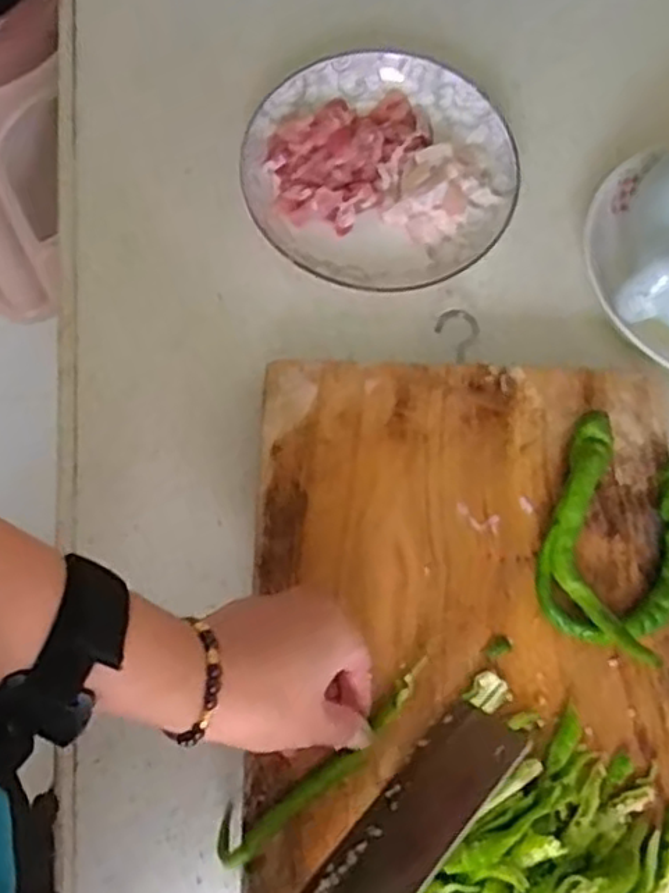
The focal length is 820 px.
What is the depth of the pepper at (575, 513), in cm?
44.5
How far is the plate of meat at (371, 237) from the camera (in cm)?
54.7
